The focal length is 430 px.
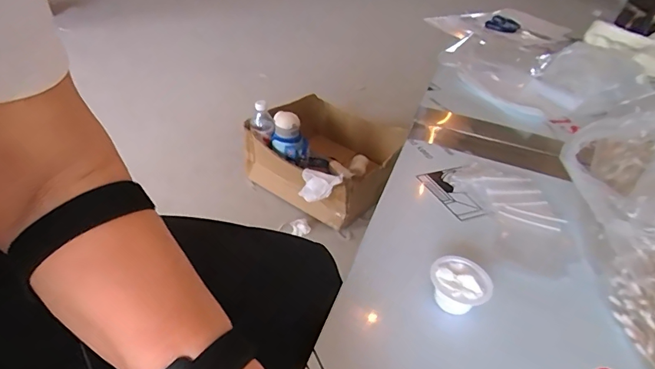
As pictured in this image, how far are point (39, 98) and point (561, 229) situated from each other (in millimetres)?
508

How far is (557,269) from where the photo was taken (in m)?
0.443

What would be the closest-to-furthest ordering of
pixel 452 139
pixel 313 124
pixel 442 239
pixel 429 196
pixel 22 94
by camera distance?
1. pixel 22 94
2. pixel 442 239
3. pixel 429 196
4. pixel 452 139
5. pixel 313 124

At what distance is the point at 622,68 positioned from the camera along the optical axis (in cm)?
77.5

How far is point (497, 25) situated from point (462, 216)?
2.970 feet

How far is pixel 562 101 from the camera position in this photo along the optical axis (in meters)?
0.772

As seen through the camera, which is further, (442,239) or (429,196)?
(429,196)

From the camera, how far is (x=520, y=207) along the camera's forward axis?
0.514 meters

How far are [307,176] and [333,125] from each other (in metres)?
0.383

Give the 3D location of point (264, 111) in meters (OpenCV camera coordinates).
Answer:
(-0.172, -0.201, 1.172)

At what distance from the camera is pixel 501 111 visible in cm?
76.4

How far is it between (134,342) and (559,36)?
1.363 metres

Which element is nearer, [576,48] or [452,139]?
[452,139]

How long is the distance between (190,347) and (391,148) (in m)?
1.083

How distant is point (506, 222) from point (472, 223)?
0.041 meters

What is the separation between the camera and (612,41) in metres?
0.889

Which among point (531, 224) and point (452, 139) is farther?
point (452, 139)

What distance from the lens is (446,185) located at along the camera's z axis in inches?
21.48

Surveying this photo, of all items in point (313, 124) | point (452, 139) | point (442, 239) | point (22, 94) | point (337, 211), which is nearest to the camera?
point (22, 94)

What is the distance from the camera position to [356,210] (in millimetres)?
1199

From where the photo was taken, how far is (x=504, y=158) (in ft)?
2.040

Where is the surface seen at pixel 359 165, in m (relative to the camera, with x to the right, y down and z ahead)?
(0.101, -0.060, 1.344)

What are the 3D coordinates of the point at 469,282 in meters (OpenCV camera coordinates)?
(0.126, 0.086, 0.379)
